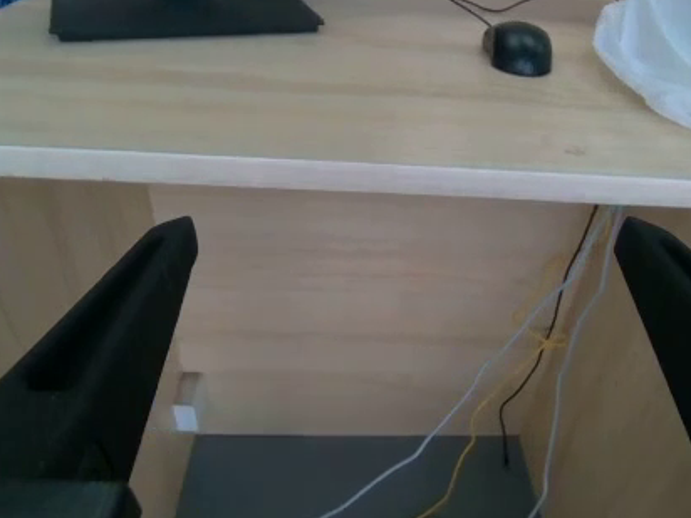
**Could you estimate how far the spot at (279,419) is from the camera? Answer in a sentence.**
The z-distance from the camera to the spot at (279,419) is 48.6 inches.

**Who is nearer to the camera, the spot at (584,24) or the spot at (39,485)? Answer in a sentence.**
Of the spot at (584,24) and the spot at (39,485), the one in front from the camera's view is the spot at (39,485).

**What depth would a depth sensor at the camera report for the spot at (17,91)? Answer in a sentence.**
Along the camera's viewing axis, the spot at (17,91) is 14.1 inches out.

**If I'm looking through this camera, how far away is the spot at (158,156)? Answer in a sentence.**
The camera sees the spot at (158,156) at a depth of 11.6 inches.

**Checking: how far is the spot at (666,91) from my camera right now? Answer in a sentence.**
From the lens, the spot at (666,91) is about 15.1 inches away.

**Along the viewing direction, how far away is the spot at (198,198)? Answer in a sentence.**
In camera coordinates, the spot at (198,198) has a depth of 33.7 inches.

